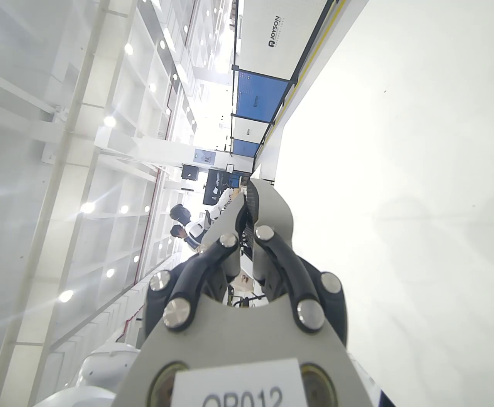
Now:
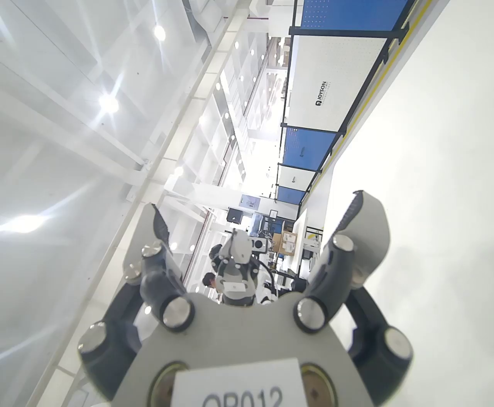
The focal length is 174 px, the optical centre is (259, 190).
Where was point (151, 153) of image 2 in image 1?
[61, 95]
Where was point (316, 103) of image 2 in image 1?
[269, 43]
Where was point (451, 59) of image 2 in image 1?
[364, 61]
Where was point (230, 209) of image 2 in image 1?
[184, 166]
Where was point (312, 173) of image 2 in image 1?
[266, 125]
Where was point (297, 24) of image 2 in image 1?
out of view
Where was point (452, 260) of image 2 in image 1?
[340, 209]
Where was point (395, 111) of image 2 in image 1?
[328, 92]
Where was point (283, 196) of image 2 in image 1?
[239, 149]
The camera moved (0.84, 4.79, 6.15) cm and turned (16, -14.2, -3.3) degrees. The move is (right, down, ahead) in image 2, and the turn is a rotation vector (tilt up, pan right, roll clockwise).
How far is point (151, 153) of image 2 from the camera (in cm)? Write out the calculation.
Match in image 1: (61, 95)
Lens distortion: small
Corrected for the turn = (61, 95) rotated by (-16, 14.2, 3.3) degrees = (154, 156)
Shift in x = 154 - 151 = 3 px, too small to triangulate
Depth ≈ 343.7 cm
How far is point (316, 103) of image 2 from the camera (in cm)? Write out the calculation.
Match in image 1: (269, 43)
Lens distortion: small
Corrected for the turn = (269, 43) rotated by (-16, 14.2, 3.3) degrees = (315, 109)
Shift in y = 109 - 103 = 6 px, too small to triangulate
Depth ≈ 210.1 cm
